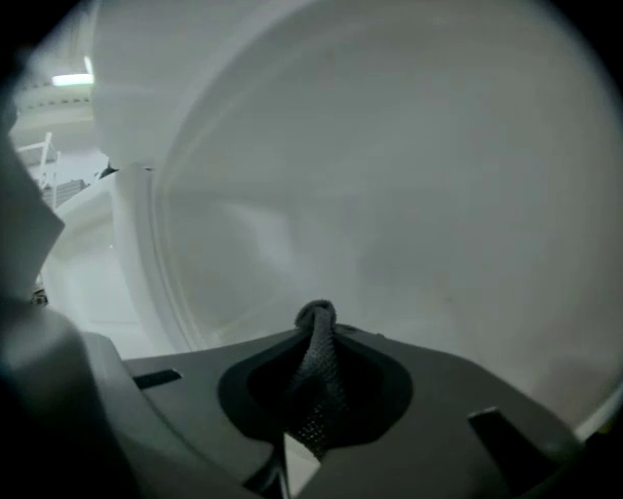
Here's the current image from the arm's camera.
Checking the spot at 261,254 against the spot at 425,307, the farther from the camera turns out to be the spot at 261,254.
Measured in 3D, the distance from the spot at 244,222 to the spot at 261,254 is 46 mm.
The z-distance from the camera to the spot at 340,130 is 157 mm.
